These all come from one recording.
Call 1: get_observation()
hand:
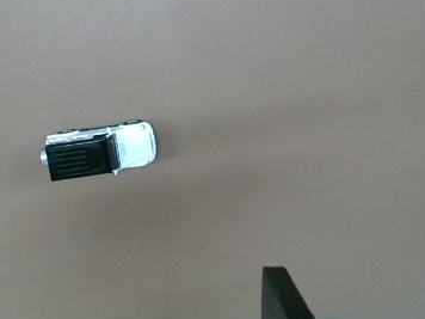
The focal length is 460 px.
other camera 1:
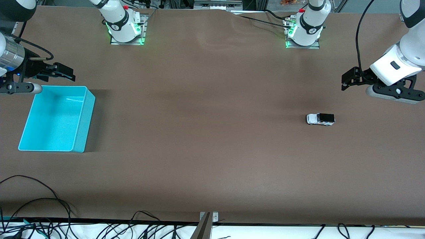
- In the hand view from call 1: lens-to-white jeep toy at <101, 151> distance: 519 mm.
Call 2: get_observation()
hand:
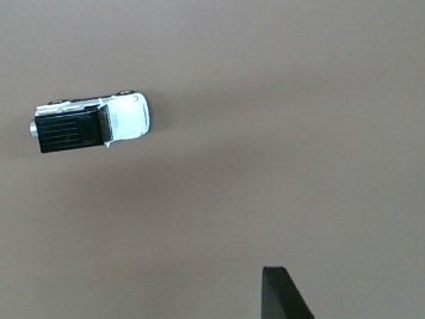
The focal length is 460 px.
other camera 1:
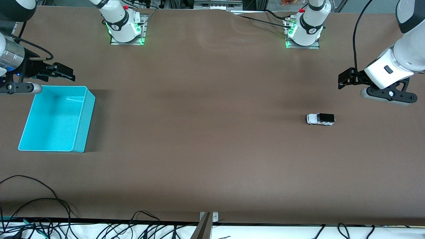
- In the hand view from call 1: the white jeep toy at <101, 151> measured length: 133 mm.
